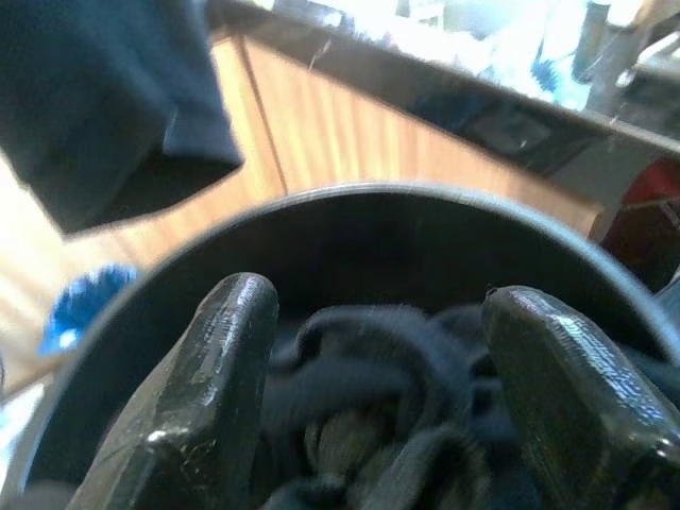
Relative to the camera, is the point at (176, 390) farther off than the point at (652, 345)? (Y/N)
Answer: N
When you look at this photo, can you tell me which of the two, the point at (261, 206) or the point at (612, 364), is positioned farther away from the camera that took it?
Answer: the point at (261, 206)
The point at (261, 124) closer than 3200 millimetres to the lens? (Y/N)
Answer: Y
